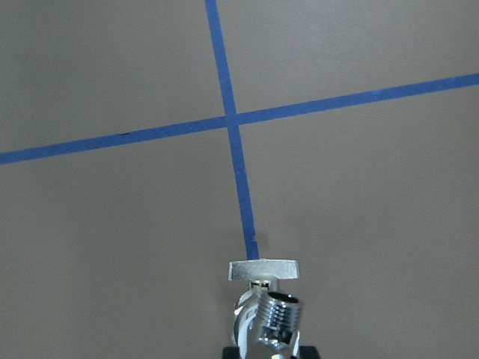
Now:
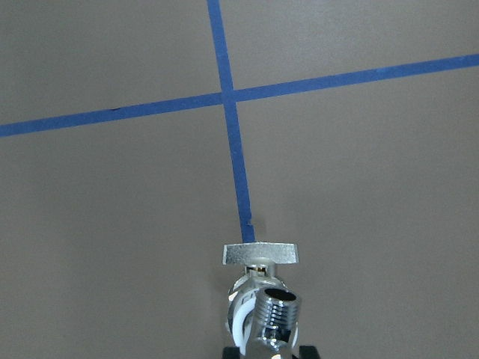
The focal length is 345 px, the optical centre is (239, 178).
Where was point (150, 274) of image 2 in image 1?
[160, 290]
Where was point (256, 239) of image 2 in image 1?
[260, 256]
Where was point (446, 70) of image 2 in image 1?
[438, 91]
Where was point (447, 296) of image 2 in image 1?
[444, 308]
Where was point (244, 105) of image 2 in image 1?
[246, 127]
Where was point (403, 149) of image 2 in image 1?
[398, 168]
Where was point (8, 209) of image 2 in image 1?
[26, 229]
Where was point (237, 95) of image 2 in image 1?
[240, 118]
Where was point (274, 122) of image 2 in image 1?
[275, 143]
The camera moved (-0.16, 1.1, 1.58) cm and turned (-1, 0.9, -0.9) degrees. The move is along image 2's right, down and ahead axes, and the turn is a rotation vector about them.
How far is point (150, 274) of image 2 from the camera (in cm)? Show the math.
Same point in image 1: (160, 290)
Lens distortion: small
Corrected for the turn = (160, 290) rotated by (1, -0.9, 0.9) degrees = (153, 282)
Disparity in y = 282 - 274 = 8 px, too small to triangulate
Depth by eye ~ 27.0 cm
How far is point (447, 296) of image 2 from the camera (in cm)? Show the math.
Same point in image 1: (444, 308)
Lens distortion: small
Corrected for the turn = (444, 308) rotated by (1, -0.9, 0.9) degrees = (433, 303)
Disparity in x = 433 - 447 = -14 px
Pixels from centre = 433 - 239 = 194 px
Depth = (focal length * move right - pixels from centre * move ahead) / disparity = (345 * (-0.16) - 194 * 1.58) / (-14) = (-55.2 - 306.52) / (-14) = -361.72 / (-14) = 25.8 cm
